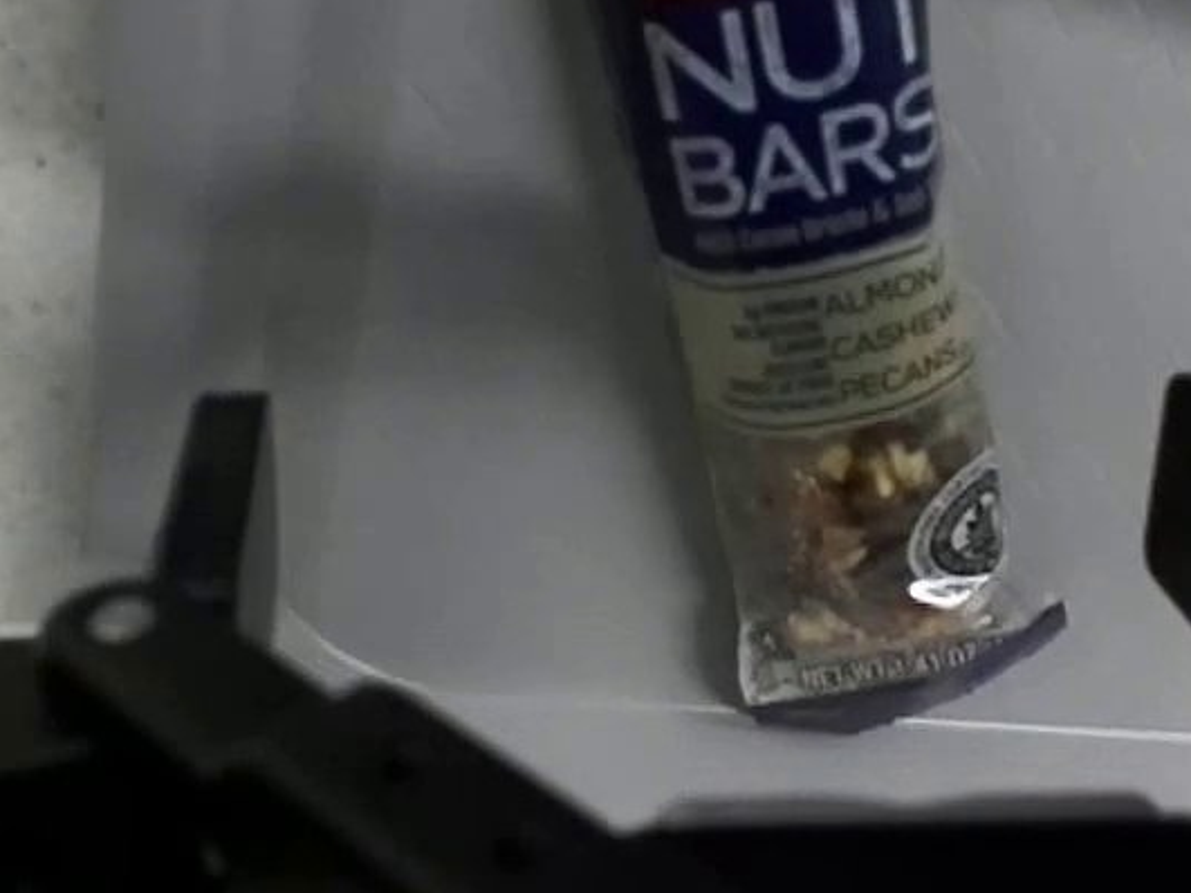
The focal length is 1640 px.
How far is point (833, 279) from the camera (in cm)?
18.8
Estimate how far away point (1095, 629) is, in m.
0.243
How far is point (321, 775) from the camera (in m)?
0.090
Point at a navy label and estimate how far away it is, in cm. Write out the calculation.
Position in the image: (777, 5)
Endpoints: (617, 83), (927, 44)
Size in pixels = sqrt((927 - 617)^2 + (83 - 44)^2) = 312 px
Actual size ≈ 3.3 cm
Depth = focal length * actual size / size in pixels = 1640 * 3.3 / 312 = 17.3 cm
